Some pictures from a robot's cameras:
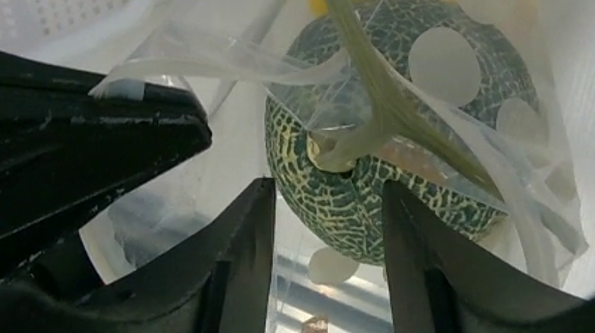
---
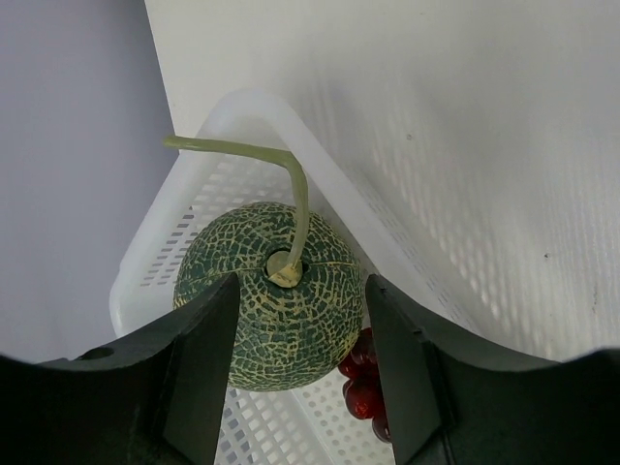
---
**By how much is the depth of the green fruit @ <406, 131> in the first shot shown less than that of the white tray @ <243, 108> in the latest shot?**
30 mm

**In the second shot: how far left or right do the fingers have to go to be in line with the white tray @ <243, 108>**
33 mm to the left

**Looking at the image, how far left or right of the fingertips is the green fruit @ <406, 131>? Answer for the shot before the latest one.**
23 mm to the right

